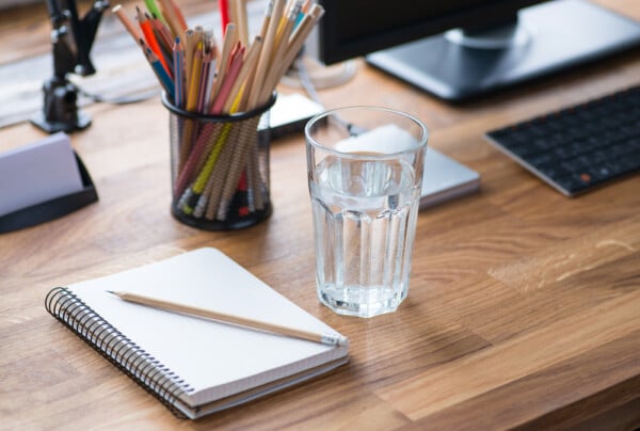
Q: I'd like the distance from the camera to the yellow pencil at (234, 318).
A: Looks like 102.1 cm.
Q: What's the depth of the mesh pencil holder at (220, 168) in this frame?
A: 113.8 cm, roughly.
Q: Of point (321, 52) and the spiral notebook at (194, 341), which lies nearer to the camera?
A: The spiral notebook at (194, 341) sits closer.
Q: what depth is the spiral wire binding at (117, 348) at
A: Depth: 100.6 cm.
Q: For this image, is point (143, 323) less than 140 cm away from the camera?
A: yes
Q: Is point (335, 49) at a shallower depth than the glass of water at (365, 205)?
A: no
